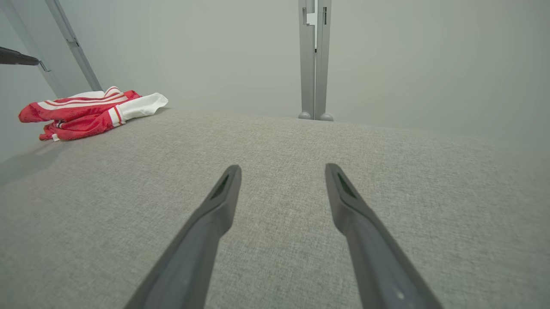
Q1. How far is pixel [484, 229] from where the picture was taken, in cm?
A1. Around 14 cm.

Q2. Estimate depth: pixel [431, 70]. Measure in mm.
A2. 462 mm.

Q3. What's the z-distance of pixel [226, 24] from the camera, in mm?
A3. It's about 588 mm away.

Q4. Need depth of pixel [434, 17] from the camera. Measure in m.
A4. Close to 0.41 m.

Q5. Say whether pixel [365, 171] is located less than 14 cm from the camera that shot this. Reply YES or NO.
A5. NO

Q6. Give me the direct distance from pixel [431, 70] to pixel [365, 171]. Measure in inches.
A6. Around 17 in, point to point.

